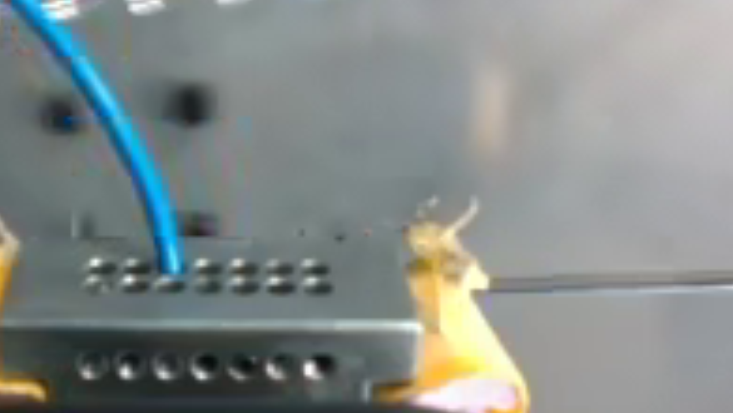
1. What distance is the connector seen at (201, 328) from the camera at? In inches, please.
about 4.3 inches
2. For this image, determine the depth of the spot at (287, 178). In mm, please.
about 256 millimetres
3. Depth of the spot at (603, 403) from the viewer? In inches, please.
about 10.2 inches
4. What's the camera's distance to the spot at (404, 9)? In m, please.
about 0.245 metres
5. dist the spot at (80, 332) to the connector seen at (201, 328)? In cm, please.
about 1.2 centimetres
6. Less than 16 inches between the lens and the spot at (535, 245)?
yes
